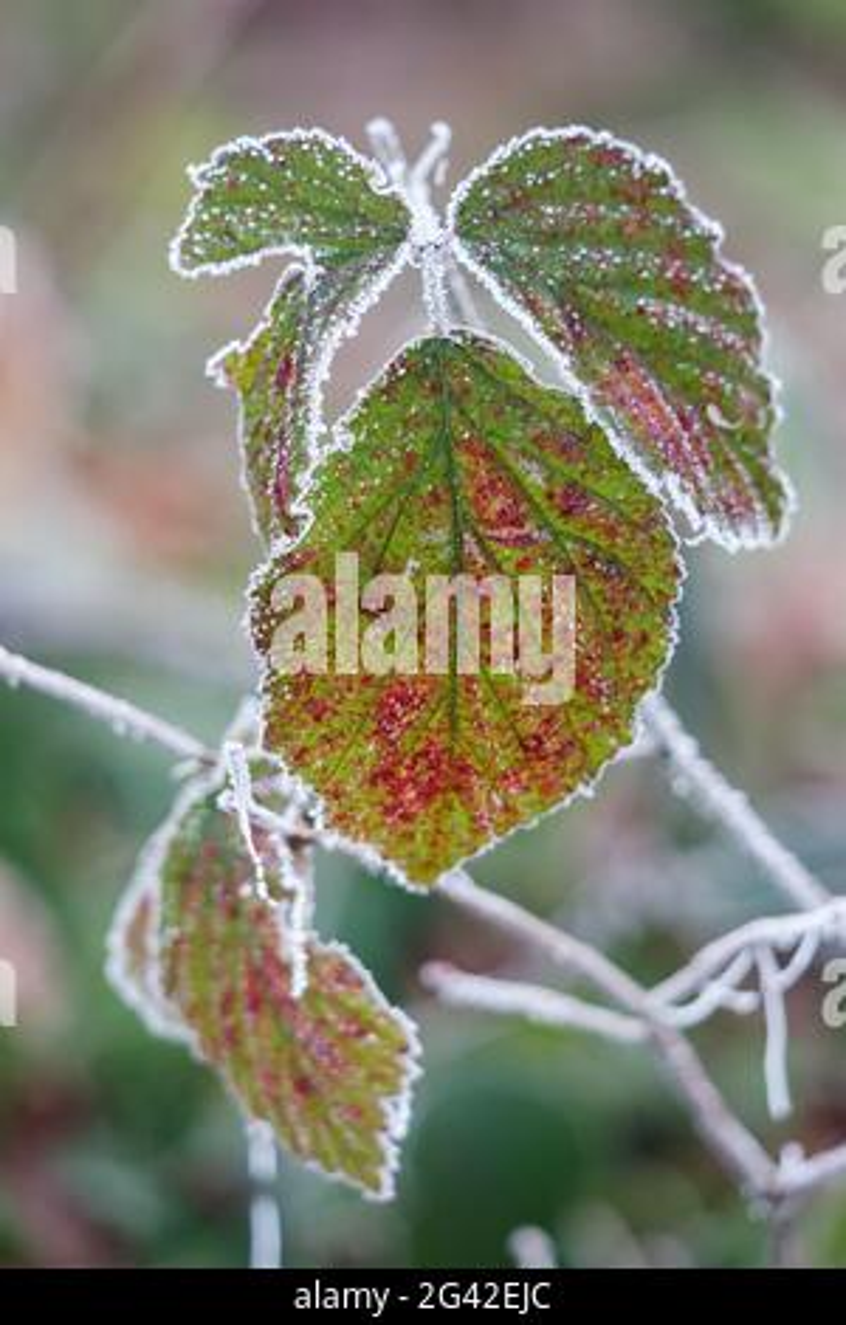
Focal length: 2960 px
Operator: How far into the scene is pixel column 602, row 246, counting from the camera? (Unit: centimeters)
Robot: 30.9 centimeters
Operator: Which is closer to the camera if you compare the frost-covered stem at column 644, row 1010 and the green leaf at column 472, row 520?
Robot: The green leaf
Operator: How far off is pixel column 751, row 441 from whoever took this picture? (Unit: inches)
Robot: 12.2 inches
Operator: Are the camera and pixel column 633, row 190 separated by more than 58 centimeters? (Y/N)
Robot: N
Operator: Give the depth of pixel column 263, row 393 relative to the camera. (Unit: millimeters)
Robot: 308 millimeters
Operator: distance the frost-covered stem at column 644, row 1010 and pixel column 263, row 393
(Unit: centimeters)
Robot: 11.0 centimeters
